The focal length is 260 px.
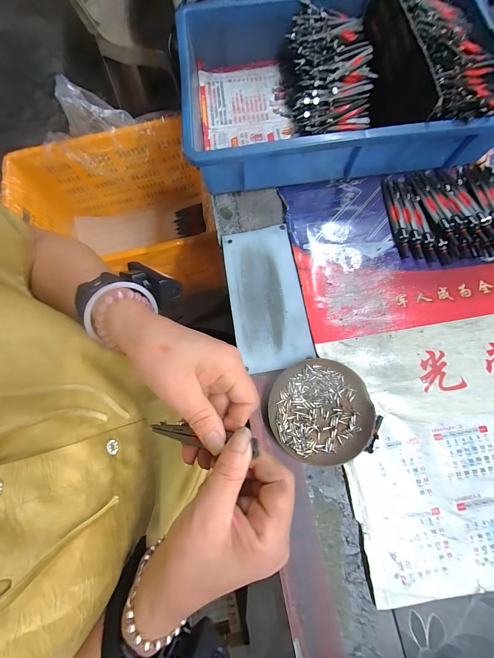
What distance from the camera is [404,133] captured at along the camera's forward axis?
0.315 m

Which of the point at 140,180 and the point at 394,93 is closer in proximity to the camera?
the point at 394,93

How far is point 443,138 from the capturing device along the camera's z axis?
32.9 cm

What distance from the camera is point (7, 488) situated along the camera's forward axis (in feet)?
0.515

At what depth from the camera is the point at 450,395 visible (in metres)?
0.311

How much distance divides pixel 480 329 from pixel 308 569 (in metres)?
0.348

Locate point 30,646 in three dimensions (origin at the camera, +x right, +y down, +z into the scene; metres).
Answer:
(-0.116, 0.170, 0.139)

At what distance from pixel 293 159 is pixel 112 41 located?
3.482 ft

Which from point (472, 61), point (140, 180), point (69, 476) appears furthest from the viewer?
point (140, 180)

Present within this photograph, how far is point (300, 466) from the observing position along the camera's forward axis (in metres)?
0.299

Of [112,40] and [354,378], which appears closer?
[354,378]

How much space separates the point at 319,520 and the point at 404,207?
1.379ft

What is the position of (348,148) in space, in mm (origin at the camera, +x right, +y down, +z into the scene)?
(127, -227, 326)

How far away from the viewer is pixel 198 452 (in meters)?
0.208

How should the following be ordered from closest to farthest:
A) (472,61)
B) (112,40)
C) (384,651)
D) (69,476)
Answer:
(69,476) < (384,651) < (472,61) < (112,40)

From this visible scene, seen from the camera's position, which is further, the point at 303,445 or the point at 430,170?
the point at 430,170

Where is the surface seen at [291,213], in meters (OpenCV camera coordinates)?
(0.065, -0.167, 0.375)

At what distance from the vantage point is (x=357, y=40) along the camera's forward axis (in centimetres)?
39.4

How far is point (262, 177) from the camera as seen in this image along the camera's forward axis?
1.195ft

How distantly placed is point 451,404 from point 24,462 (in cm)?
41.1

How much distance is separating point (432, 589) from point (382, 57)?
666 millimetres

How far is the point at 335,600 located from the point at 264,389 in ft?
0.727

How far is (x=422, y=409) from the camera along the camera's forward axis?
30.8 cm
